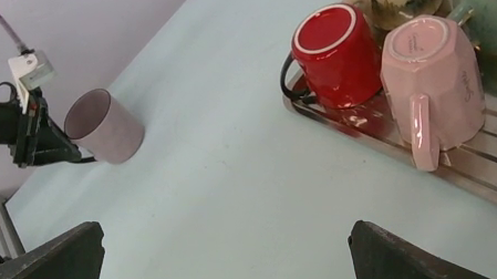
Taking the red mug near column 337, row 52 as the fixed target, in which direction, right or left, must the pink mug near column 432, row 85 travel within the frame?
left
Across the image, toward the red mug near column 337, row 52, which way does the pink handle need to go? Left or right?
left
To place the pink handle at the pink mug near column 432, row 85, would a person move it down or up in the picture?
up
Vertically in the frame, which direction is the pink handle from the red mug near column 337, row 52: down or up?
down
